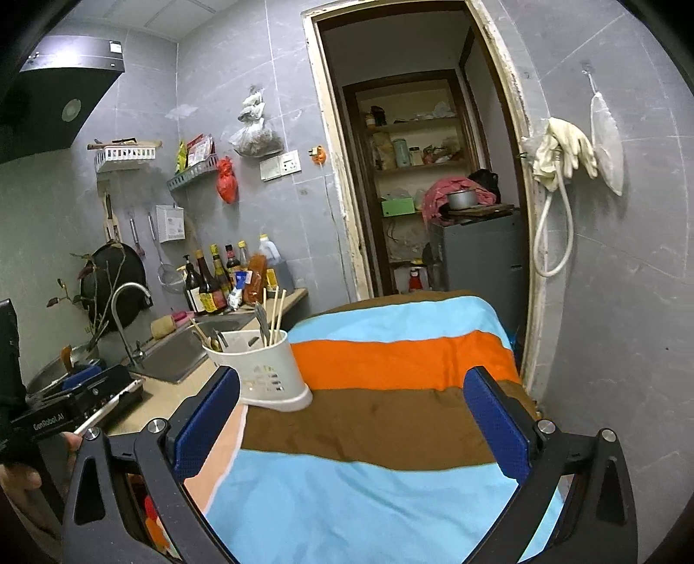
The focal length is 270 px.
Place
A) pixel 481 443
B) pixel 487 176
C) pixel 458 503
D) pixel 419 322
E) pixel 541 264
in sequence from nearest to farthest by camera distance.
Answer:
1. pixel 458 503
2. pixel 481 443
3. pixel 419 322
4. pixel 541 264
5. pixel 487 176

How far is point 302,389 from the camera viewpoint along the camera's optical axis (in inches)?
16.71

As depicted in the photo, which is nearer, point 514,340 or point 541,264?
point 541,264

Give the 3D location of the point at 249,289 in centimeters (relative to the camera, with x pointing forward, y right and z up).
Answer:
(97.9, -38.1, 1.3)

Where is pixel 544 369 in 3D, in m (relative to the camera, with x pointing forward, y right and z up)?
(0.952, 0.903, -0.357)

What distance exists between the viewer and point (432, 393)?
0.385m

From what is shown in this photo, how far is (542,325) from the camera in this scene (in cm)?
89.1

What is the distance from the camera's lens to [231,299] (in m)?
0.994

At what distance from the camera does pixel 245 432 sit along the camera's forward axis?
36.7cm

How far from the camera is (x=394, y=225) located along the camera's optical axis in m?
2.140

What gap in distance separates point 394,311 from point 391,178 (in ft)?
5.761

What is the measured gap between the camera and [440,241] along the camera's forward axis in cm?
134.7

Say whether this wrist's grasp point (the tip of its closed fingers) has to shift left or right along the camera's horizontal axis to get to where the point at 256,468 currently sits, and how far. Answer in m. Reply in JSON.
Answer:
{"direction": "left", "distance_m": 0.127}

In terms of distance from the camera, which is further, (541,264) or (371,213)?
(371,213)

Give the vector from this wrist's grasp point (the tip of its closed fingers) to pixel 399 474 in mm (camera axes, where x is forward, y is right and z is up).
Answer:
(126, 58, -175)

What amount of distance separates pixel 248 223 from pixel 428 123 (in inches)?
67.71

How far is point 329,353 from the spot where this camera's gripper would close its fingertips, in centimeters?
43.5

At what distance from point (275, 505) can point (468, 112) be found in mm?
2380

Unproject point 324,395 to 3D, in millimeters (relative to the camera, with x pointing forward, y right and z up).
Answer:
(440, -42, -178)

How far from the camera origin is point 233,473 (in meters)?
0.283

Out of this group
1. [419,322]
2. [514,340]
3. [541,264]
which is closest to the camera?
[419,322]

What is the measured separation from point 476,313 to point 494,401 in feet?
1.780

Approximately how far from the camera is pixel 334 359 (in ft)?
1.741

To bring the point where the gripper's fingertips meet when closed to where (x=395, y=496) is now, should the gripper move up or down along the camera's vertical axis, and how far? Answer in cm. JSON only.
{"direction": "down", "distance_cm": 18.6}

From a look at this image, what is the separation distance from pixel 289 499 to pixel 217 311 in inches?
35.46

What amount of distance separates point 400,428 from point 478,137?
2.101 metres

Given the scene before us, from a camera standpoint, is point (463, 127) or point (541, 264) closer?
point (541, 264)
